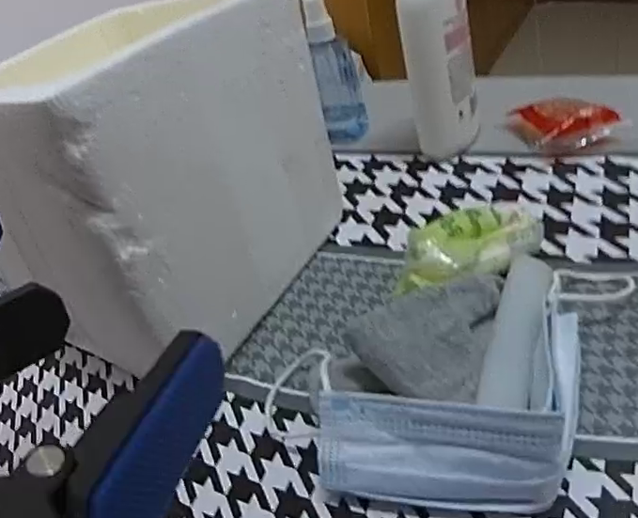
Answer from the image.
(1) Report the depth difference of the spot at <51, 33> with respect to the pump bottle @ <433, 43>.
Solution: roughly 889 mm
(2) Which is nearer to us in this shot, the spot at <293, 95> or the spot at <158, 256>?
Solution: the spot at <158, 256>
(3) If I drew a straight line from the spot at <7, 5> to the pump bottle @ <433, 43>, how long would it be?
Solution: roughly 1205 mm
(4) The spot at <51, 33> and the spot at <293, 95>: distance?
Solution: roughly 1238 mm
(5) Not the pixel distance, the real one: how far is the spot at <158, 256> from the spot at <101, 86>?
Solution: roughly 77 mm
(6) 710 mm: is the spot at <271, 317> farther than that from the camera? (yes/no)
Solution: no
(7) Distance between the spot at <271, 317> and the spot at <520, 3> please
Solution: roughly 3392 mm
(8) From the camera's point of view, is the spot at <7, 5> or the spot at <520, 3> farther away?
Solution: the spot at <520, 3>
